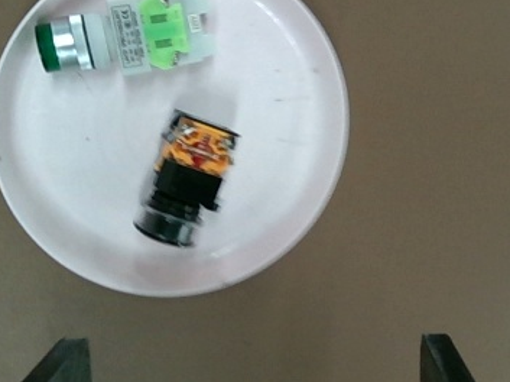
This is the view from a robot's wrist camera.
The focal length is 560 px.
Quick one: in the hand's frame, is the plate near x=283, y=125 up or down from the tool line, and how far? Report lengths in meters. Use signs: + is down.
-0.054
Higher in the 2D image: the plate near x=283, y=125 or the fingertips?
The plate near x=283, y=125
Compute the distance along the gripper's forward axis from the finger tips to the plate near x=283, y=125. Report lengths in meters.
0.168
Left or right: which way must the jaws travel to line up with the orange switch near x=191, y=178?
left
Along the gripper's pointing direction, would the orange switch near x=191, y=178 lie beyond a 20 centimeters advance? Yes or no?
No
